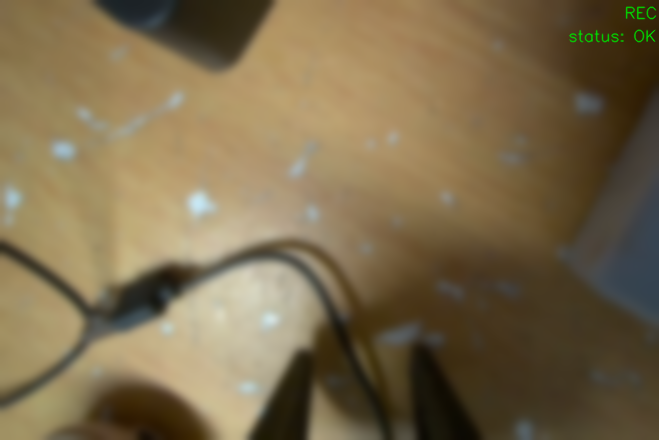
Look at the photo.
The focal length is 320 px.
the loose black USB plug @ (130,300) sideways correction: Left 3.0 inches
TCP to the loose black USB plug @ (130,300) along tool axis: 0.4 inches
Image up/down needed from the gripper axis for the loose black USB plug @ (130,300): Up
